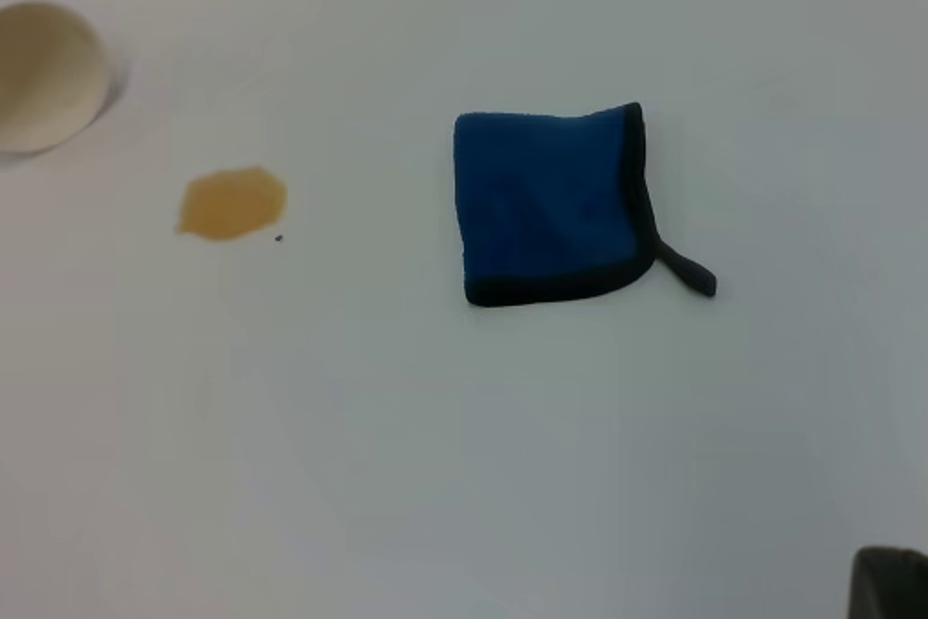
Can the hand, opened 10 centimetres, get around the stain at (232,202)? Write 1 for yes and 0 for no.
1

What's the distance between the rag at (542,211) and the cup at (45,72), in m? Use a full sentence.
Taking depth into account, the rag at (542,211) and the cup at (45,72) are 0.303 metres apart.

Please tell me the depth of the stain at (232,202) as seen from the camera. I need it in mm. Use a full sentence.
From the lens, the stain at (232,202) is about 610 millimetres away.

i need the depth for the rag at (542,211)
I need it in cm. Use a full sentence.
From the lens, the rag at (542,211) is about 58.2 centimetres away.

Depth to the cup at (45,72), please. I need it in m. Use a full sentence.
The cup at (45,72) lies at roughly 0.634 metres from the camera.

